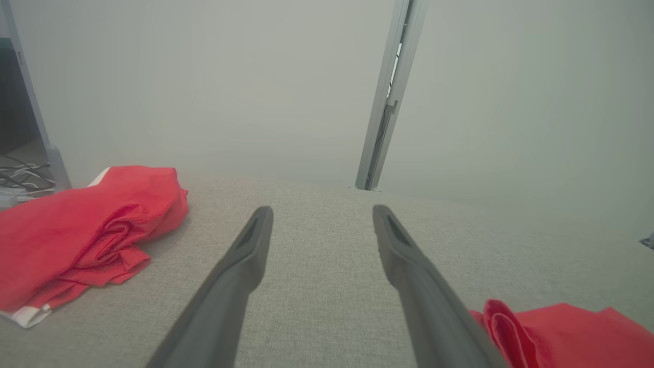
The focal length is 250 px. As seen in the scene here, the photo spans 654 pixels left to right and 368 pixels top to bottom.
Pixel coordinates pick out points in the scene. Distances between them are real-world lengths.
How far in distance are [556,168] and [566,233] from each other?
0.416 metres

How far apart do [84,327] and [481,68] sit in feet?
2.657

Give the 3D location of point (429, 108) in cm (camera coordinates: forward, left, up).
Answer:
(65.2, -26.9, 23.0)

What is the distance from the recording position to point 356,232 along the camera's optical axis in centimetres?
32.0

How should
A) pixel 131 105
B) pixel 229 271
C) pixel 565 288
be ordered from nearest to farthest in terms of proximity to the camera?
1. pixel 229 271
2. pixel 565 288
3. pixel 131 105

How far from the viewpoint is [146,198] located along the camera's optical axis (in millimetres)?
238

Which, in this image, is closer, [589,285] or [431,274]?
[431,274]

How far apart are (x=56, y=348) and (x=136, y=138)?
709 mm

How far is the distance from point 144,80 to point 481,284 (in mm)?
832

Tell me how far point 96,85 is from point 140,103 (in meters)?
0.121

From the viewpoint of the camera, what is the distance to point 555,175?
71.7 cm

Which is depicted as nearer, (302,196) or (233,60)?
(302,196)

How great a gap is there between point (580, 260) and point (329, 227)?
0.358 metres

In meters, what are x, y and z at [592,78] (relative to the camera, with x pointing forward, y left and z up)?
(0.592, -0.665, 0.296)

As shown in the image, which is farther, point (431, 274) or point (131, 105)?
point (131, 105)

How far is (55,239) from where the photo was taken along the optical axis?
20.6cm

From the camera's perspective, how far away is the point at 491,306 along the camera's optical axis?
17.9 cm

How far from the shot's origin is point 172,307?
200mm

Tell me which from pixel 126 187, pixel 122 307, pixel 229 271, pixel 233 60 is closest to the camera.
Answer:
pixel 229 271

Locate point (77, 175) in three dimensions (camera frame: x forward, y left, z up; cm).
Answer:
(77.2, 79.2, 6.9)

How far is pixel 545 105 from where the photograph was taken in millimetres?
631

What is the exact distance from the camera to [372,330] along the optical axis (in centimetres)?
20.6

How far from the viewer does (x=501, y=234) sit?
1.224 ft
